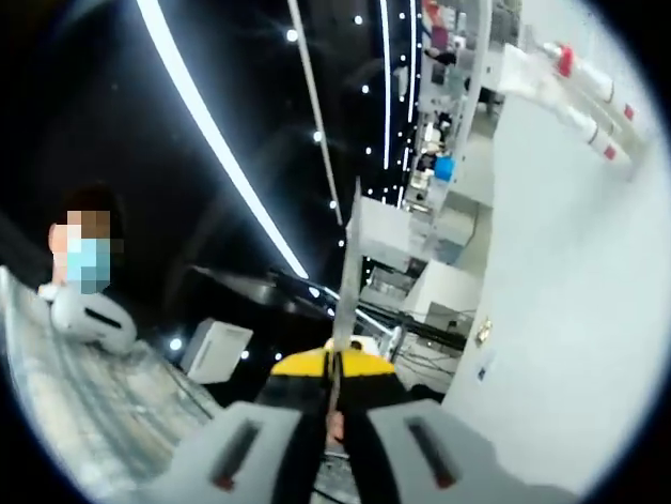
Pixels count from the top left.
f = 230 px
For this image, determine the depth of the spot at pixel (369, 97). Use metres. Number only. 3.73
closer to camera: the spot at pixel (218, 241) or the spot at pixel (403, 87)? spot at pixel (218, 241)
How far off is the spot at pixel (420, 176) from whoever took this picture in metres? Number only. 4.73
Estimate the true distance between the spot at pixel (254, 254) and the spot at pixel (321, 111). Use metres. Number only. 2.25
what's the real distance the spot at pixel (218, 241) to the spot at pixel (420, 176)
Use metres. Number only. 4.42
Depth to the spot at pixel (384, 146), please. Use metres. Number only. 5.01
